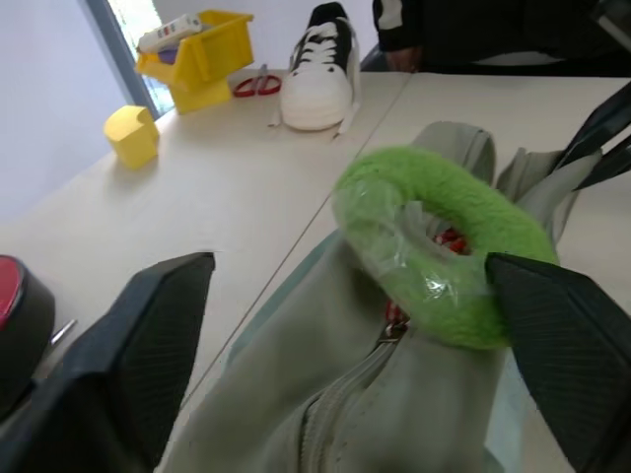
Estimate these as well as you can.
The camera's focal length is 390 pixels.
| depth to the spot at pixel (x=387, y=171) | 4.6 inches |
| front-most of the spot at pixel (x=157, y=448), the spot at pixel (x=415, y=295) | the spot at pixel (x=157, y=448) |
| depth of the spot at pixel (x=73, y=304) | 14.1 inches |
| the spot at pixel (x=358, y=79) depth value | 24.5 inches |
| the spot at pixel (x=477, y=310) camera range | 3.8 inches |
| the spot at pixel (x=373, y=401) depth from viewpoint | 3.9 inches |
